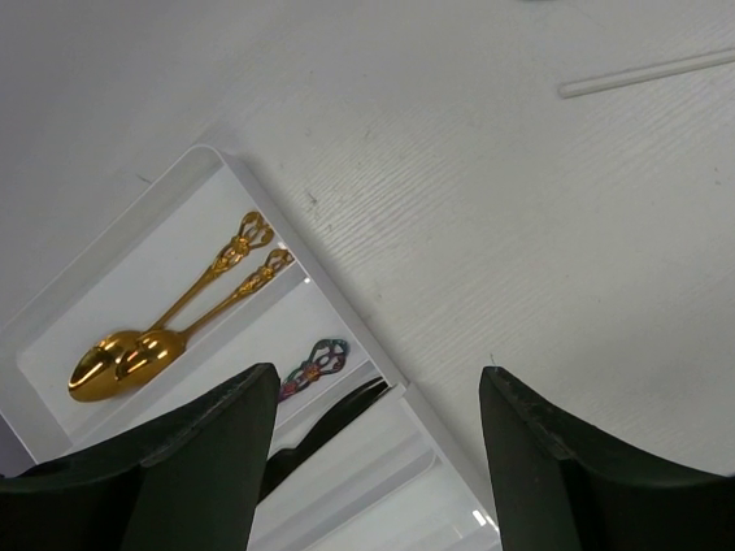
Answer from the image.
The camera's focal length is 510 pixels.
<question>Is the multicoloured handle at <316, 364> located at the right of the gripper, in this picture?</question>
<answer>No</answer>
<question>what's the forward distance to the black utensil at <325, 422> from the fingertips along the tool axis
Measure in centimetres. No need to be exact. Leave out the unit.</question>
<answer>9</answer>
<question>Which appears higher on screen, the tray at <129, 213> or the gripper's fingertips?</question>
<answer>The tray at <129, 213></answer>
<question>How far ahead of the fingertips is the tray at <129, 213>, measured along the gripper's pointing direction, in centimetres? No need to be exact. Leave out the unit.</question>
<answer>21</answer>
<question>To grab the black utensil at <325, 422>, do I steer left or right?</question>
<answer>left</answer>
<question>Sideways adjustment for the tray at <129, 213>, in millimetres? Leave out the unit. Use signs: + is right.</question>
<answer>-192</answer>
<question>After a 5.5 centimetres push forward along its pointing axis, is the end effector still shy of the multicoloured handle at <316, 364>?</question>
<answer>Yes</answer>
